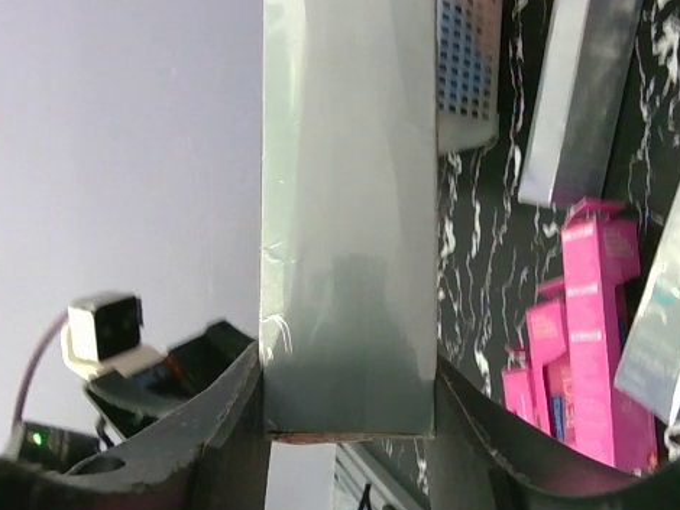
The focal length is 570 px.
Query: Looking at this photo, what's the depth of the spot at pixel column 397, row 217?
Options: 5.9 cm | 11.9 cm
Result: 11.9 cm
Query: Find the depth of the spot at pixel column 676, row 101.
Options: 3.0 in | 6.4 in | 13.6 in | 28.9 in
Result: 13.6 in
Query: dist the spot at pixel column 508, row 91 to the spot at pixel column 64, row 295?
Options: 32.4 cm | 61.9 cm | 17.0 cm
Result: 61.9 cm
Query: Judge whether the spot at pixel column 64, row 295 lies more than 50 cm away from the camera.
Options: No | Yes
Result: Yes
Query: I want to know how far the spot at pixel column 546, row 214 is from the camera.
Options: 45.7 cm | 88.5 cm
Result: 45.7 cm
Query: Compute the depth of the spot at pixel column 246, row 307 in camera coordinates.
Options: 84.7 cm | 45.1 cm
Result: 84.7 cm
